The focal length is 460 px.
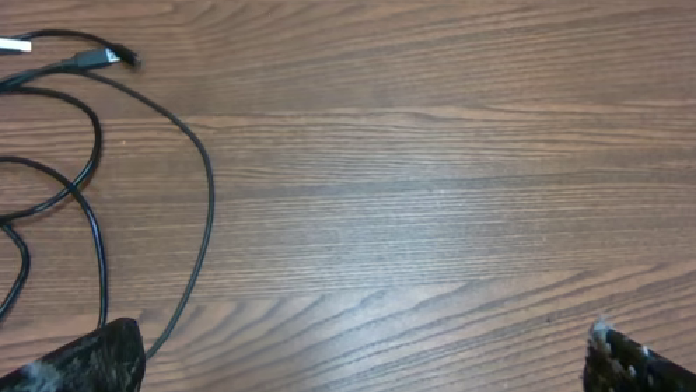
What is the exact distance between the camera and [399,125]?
414mm

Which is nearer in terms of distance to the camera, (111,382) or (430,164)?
(111,382)

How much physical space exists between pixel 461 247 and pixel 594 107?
0.207m

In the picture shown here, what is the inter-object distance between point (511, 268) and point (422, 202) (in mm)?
94

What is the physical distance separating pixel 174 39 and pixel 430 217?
0.934 ft

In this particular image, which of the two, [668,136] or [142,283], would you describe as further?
[668,136]

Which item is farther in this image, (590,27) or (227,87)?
(590,27)

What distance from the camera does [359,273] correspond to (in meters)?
0.368

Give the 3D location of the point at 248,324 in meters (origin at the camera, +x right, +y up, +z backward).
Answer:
(-0.075, -0.097, -0.350)

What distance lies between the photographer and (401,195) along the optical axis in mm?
393

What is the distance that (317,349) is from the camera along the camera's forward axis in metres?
0.348

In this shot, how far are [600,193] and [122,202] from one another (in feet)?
1.362

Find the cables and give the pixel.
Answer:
[90, 164]

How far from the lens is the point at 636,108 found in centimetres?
44.2

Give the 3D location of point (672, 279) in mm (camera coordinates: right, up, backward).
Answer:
(288, -74, -387)

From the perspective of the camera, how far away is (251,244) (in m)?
0.369

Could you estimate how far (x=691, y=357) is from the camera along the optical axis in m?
0.367

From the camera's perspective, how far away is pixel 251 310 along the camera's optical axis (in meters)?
0.354
